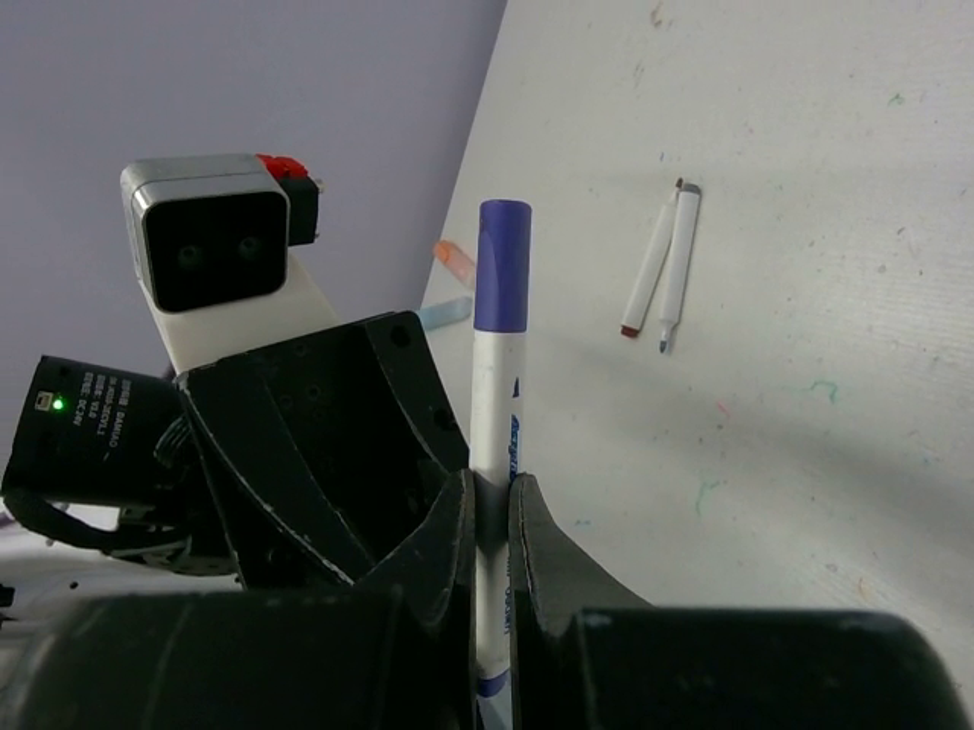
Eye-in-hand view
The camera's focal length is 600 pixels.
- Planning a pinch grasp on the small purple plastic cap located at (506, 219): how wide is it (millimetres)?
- 12 mm
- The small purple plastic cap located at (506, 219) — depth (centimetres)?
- 13.5 cm
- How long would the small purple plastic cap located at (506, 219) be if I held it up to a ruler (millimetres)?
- 29 mm
